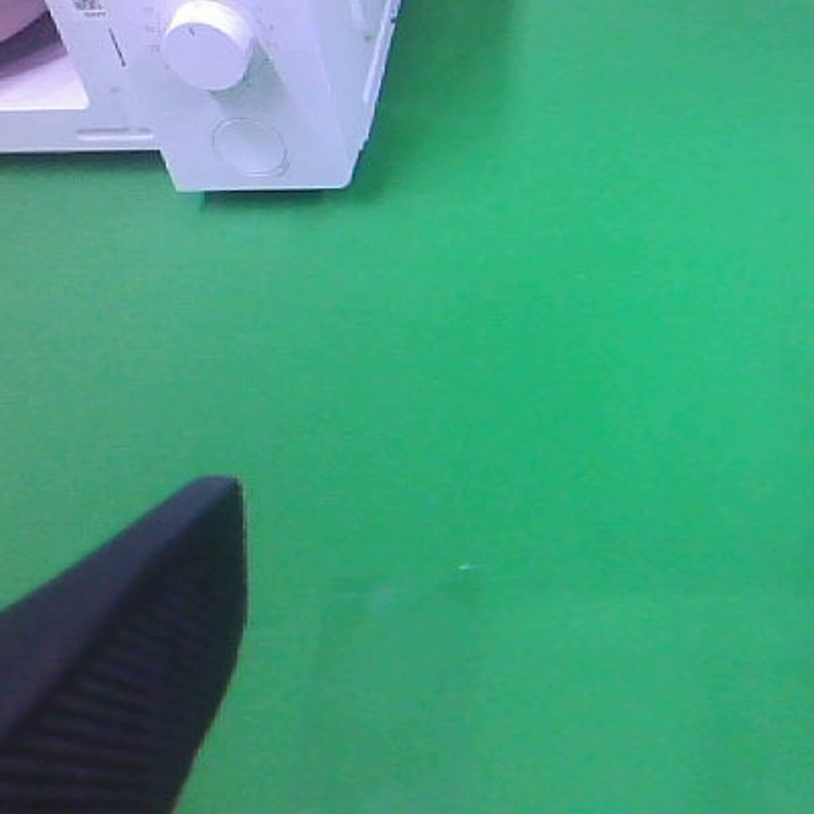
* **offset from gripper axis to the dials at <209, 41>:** 0.140 m to the left, then 0.016 m up
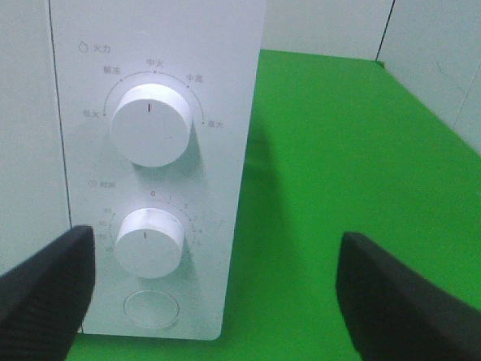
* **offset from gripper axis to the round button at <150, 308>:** 0.042 m to the left, then 0.111 m down
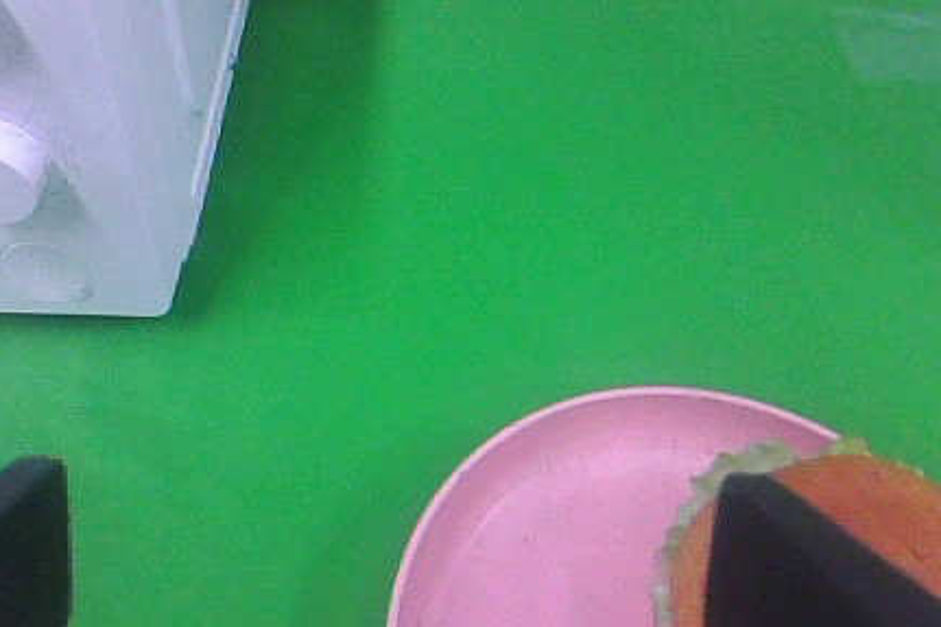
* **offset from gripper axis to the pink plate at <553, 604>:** 0.057 m to the right, then 0.176 m down
